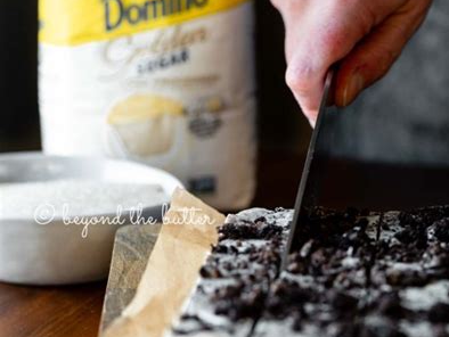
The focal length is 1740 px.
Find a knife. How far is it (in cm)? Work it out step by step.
Location: (311, 167)
Endpoints: (284, 268), (334, 65)
Apparent size = √((334 − 284)² + (268 − 65)²) = 209 px
Physical size ≈ 10.9 cm
Distance = focal length × physical size ÷ apparent size = 1740 × 10.9 ÷ 209 = 90.7 cm
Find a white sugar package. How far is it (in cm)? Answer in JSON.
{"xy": [150, 48], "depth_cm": 112.2}
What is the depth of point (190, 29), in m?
1.126
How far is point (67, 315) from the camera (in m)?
0.958
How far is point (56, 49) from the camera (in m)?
1.128
